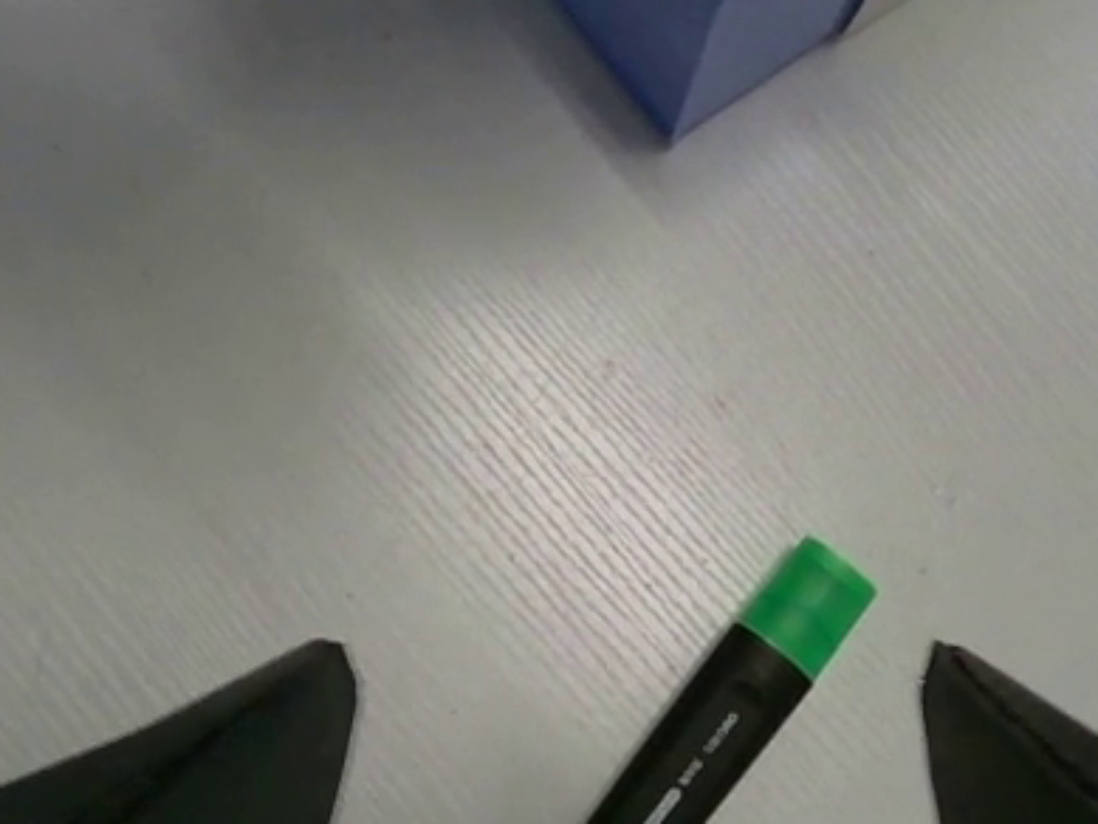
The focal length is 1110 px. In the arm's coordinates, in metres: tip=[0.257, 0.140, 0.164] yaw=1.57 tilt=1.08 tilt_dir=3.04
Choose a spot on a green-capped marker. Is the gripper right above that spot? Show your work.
Green-capped marker: pixel (805, 610)
Spot straight below the gripper: (551, 714)
Error right in the picture ≈ 0.066 m
Error up in the picture ≈ 0.028 m
Picture right, in the arm's axes = (cos(yaw), sin(yaw)) = (cos(1.57), sin(1.57)) = (0.001, 1.000)
Picture up, in the arm's axes = (-sin(yaw), cos(yaw)) = (-1.000, 0.001)
Move = error right * picture right + error up * picture up = 0.066 * (0.001, 1.000) + 0.028 * (-1.000, 0.001) = (-0.028, 0.066) m
New position = tip + move = (0.257, 0.140) + (-0.028, 0.066) = (0.229, 0.206) m
Length of the move = sqrt((-0.028)^2 + 0.066^2) = 0.072 m
Lined up (within 0.02 m)? 0.072 >= 0.02, so no
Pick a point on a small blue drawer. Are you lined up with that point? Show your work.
Small blue drawer: pixel (692, 12)
Spot straight below the gripper: (551, 714)
Error right in the picture ≈ 0.025 m
Error up in the picture ≈ 0.170 m
Picture right, in the arm's axes = (cos(yaw), sin(yaw)) = (cos(1.57), sin(1.57)) = (0.001, 1.000)
Picture up, in the arm's axes = (-sin(yaw), cos(yaw)) = (-1.000, 0.001)
Move = error right * picture right + error up * picture up = 0.025 * (0.001, 1.000) + 0.170 * (-1.000, 0.001) = (-0.170, 0.025) m
New position = tip + move = (0.257, 0.140) + (-0.170, 0.025) = (0.087, 0.165) m
Length of the move = sqrt((-0.170)^2 + 0.025^2) = 0.172 m
Lined up (within 0.02 m)? 0.172 >= 0.02, so no
